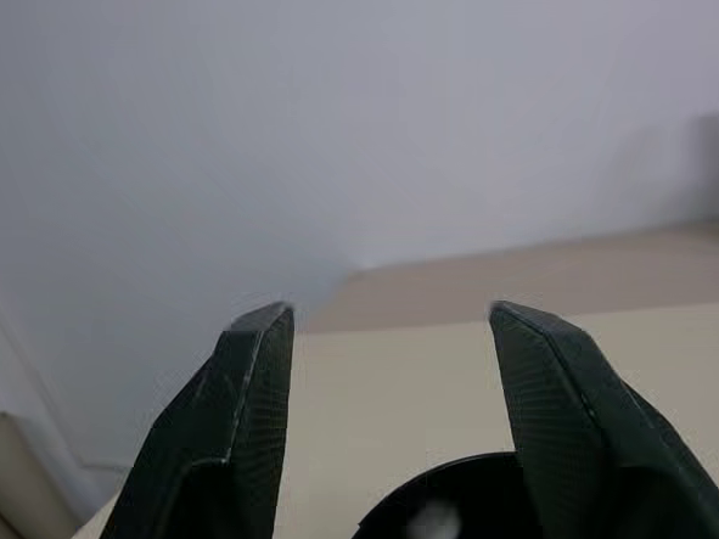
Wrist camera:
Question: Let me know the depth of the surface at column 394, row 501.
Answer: 0.157 m or so.

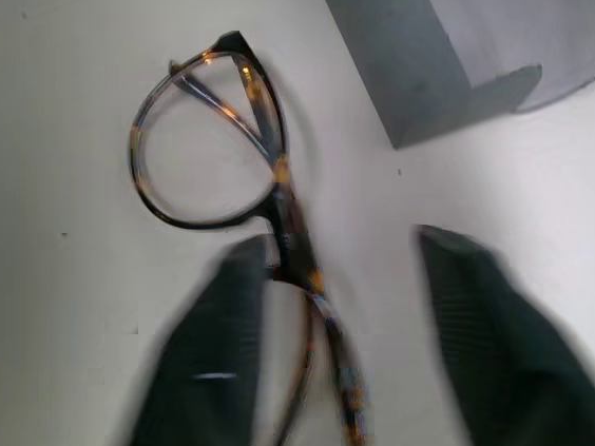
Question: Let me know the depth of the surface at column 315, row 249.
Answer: 0.127 m or so.

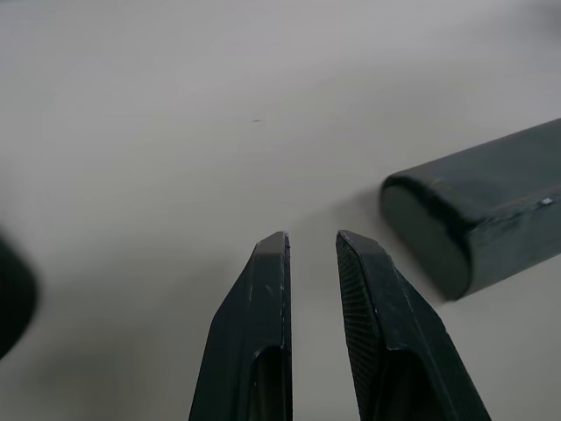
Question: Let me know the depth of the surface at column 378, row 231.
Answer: 0.156 m or so.

